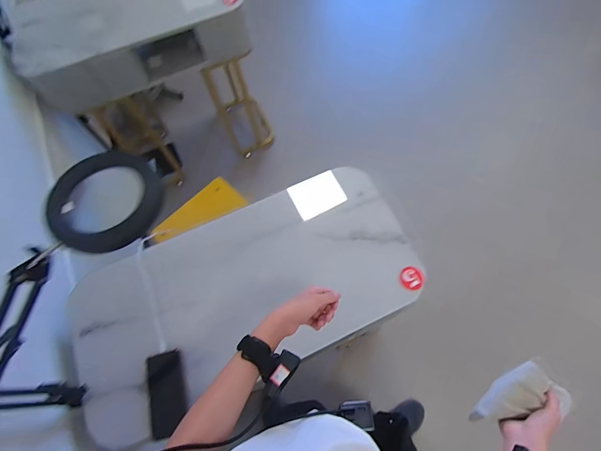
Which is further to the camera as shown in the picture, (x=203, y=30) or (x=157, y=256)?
(x=203, y=30)

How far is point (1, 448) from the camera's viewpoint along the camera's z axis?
1.888 ft

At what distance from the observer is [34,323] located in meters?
0.520

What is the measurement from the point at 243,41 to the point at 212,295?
3.857 ft

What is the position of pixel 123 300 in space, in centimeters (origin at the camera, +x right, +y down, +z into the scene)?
(-40.4, 17.2, 80.6)

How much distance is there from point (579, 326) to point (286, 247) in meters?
1.711

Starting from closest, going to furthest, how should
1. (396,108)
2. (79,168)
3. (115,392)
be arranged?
(79,168) < (115,392) < (396,108)

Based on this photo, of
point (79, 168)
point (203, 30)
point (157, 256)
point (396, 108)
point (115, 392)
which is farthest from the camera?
point (396, 108)

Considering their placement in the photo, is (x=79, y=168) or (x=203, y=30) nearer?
(x=79, y=168)

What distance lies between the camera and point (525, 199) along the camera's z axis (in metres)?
1.919

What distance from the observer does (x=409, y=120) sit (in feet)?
7.340

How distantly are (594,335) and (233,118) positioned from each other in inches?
90.79

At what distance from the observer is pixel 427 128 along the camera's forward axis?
219.6cm

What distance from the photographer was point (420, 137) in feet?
7.160

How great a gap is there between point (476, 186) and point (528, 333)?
0.892m

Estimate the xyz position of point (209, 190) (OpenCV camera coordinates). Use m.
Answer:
(-0.363, -0.143, 1.394)

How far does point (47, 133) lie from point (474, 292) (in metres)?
2.326

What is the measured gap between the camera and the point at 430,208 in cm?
218.4

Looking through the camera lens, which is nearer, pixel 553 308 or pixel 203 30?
pixel 203 30

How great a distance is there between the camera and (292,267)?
0.902m

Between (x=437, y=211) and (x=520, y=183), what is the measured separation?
491 mm

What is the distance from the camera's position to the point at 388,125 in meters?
2.212

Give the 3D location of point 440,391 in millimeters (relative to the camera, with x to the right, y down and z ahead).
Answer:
(881, 1042, 2082)
